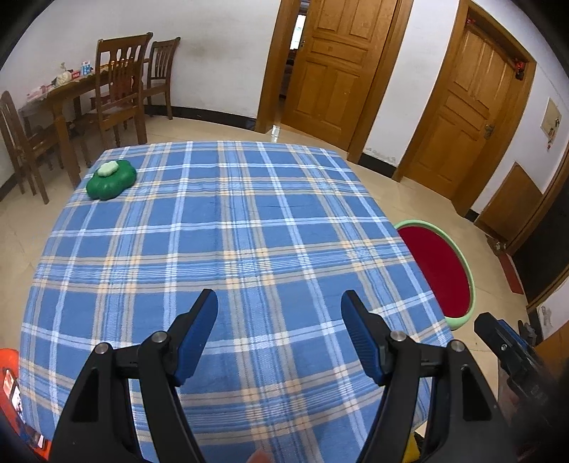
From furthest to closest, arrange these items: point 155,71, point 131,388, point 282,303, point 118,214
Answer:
1. point 155,71
2. point 118,214
3. point 282,303
4. point 131,388

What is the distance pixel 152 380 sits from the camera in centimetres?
4.8

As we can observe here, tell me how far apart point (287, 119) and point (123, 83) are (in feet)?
5.357

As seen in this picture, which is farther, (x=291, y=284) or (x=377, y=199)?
(x=377, y=199)

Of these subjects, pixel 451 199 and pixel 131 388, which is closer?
pixel 131 388

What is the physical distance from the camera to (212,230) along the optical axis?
0.858 ft

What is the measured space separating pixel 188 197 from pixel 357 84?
6.284 feet

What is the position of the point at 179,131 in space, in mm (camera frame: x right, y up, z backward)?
(-939, 948, -1678)

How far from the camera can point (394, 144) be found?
61.87 inches

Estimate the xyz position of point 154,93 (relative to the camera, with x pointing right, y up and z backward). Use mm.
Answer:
(-1185, 1320, -1458)

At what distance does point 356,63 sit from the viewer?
137.5cm

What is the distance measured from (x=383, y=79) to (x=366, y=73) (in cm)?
23.3

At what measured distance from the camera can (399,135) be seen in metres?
1.501

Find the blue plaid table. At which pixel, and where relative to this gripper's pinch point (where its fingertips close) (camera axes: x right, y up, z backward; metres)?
(228, 228), offset (-0.067, 0.044, -0.139)

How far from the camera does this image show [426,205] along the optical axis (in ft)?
5.318

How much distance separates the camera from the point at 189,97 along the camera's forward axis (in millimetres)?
1744

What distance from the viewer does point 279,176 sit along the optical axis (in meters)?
0.371

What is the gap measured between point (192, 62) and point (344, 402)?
2.398 metres
